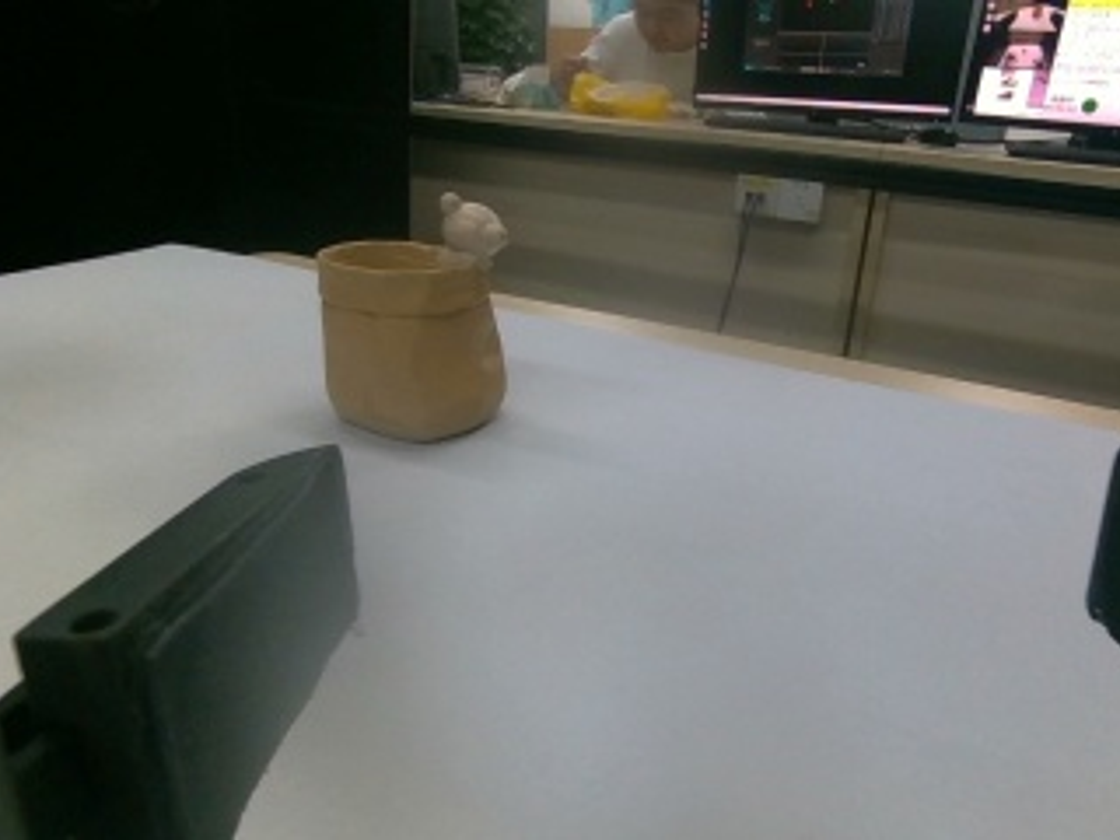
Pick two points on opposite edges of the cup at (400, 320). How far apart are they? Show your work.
Actual size ≈ 7.5 cm
Endpoints: (323, 320), (495, 320)
Size in pixels = 495 − 323 = 172 px
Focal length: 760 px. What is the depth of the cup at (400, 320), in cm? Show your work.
Depth = focal length × actual size / size in pixels = 760 × 7.5 / 172 = 33.1 cm
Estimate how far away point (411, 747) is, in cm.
19.2
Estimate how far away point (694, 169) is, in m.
1.52
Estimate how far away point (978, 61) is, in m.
1.57
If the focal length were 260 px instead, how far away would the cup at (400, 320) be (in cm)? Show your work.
Depth = focal length × actual size / size in pixels = 260 × 7.5 / 172 = 11.3 cm
